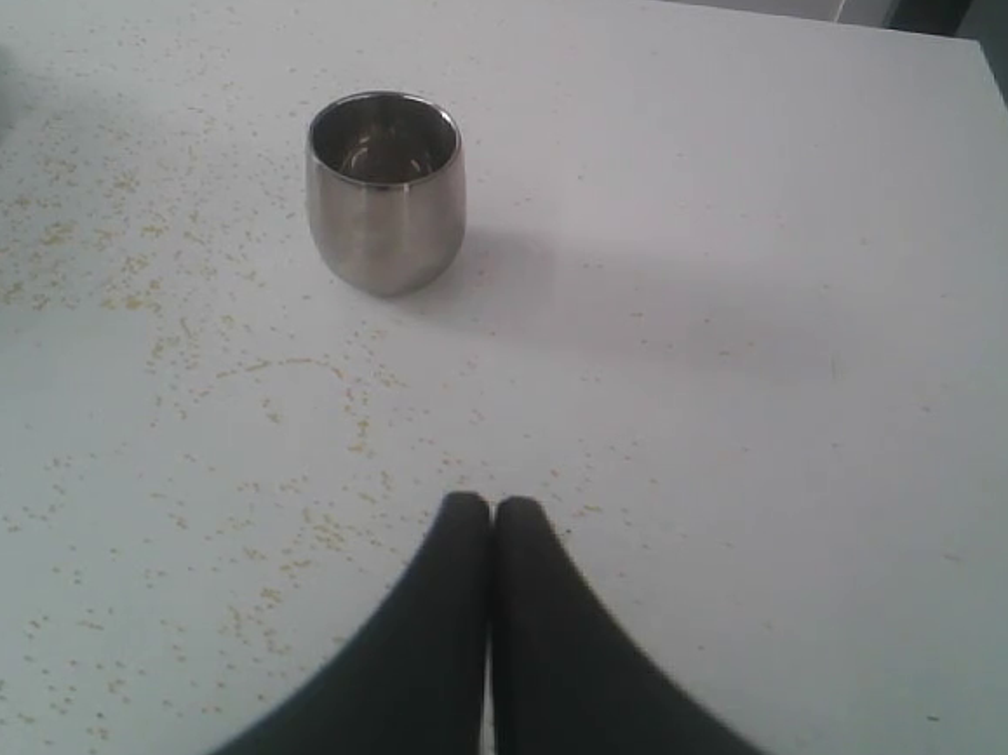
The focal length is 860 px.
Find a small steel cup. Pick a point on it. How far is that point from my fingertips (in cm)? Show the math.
Where the fingertips would meet: pixel (488, 559), depth ≈ 12.0 cm
Small steel cup: pixel (387, 197), depth ≈ 36.1 cm
Ahead = object depth - fingertip depth = 36.1 - 12.0 = 24.1 cm
Right of the fingertips ≈ -4.4 cm
Down from the fingertips ≈ -8.8 cm
Straight-line distance = √(ahead² + right² + down²) = √(24.1² + (-4.4)² + (-8.8)²) = 26.0 cm
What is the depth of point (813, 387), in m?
0.400
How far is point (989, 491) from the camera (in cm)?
36.9
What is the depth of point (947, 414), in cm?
39.4
